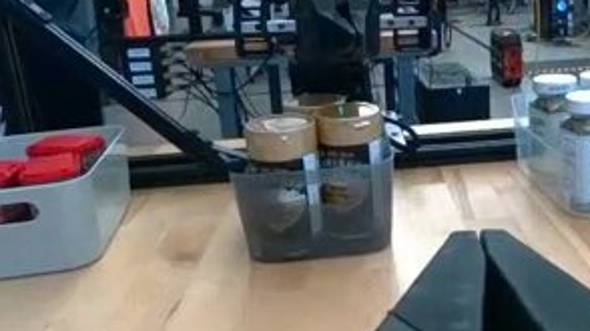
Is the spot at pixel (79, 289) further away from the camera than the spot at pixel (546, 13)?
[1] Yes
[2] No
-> [2] No
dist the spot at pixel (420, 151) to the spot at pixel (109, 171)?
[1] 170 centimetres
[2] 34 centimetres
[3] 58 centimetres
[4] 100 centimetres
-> [2] 34 centimetres
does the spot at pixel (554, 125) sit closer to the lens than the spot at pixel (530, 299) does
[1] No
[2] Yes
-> [1] No
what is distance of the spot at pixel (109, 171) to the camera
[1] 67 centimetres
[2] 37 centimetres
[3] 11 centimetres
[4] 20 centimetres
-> [1] 67 centimetres
